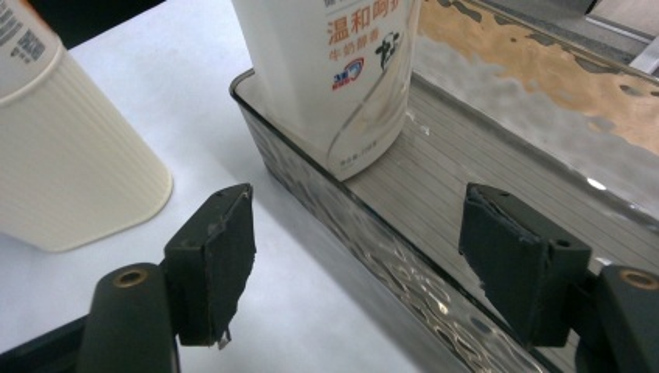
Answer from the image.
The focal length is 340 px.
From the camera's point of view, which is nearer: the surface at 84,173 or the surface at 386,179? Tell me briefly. Looks like the surface at 84,173.
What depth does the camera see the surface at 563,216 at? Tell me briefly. That's 8.2 in.
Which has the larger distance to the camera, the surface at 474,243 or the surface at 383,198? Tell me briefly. The surface at 383,198 is the more distant one.
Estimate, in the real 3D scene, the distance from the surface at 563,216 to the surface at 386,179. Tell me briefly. ~4.4 in
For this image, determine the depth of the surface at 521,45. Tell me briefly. 7.9 in, roughly.
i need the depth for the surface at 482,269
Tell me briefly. Depth: 3.6 in.
